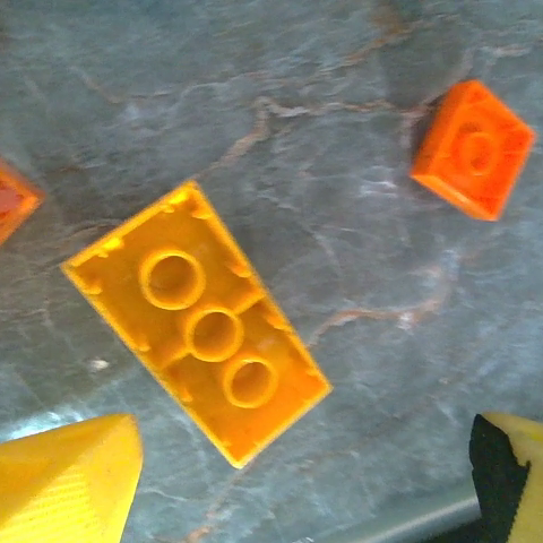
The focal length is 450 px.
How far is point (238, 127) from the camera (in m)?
0.119
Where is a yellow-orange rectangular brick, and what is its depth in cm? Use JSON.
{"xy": [199, 322], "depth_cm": 11.1}
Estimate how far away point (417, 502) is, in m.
0.173
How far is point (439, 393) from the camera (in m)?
0.166
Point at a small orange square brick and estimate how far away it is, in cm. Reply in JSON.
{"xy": [473, 147], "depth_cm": 13.9}
